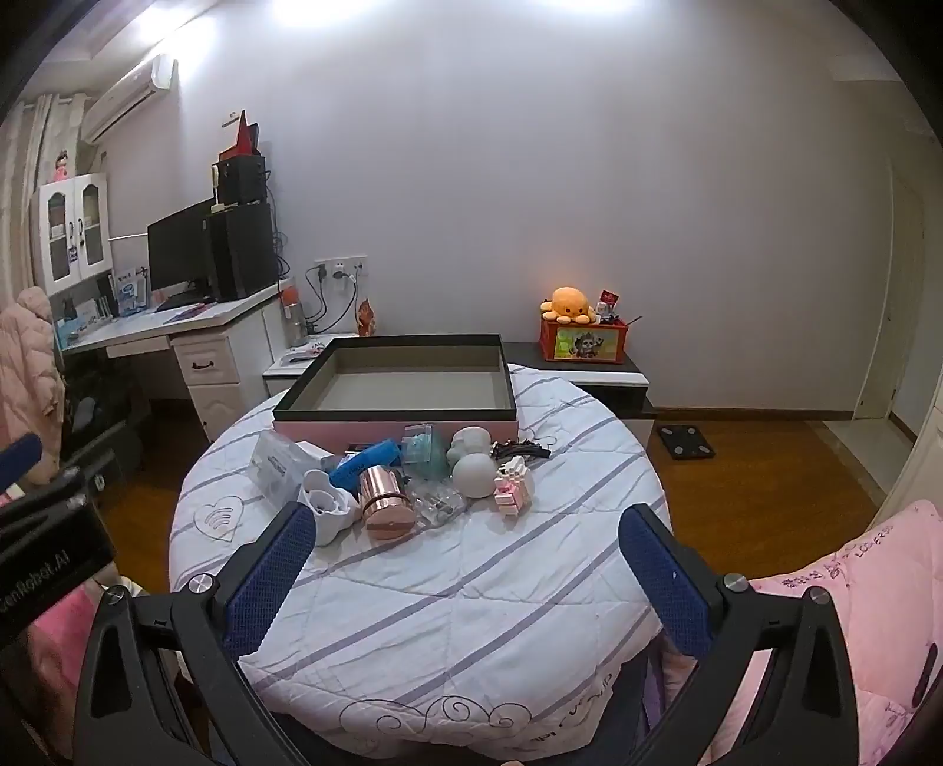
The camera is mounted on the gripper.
The vertical direction in the picture that takes the white ball at 472,477 to the red box at 571,342 is up.
toward the white ball at 472,477, the camera-relative depth direction for the red box at 571,342: closer
